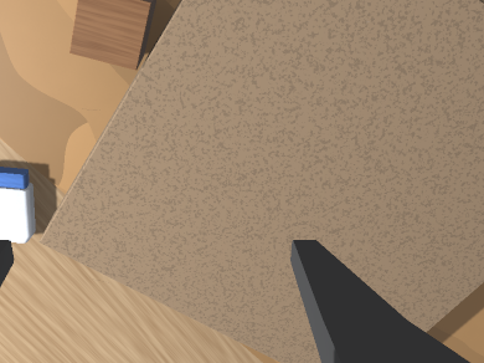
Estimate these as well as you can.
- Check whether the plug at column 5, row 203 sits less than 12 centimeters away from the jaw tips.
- no
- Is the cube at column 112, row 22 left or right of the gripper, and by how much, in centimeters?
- 2.6 centimeters left
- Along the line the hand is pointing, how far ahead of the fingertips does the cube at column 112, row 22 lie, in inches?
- 4.7 inches
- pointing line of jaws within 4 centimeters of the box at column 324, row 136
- no
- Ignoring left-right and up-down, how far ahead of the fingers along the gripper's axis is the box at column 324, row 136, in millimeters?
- 121 millimeters
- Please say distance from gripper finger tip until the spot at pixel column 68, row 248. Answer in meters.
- 0.167 meters
